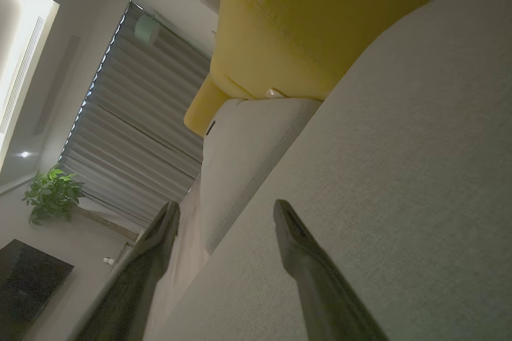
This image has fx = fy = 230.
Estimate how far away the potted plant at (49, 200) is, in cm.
294.2
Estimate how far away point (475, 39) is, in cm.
20.4
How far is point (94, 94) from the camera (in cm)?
343.4
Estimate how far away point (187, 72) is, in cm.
340.6
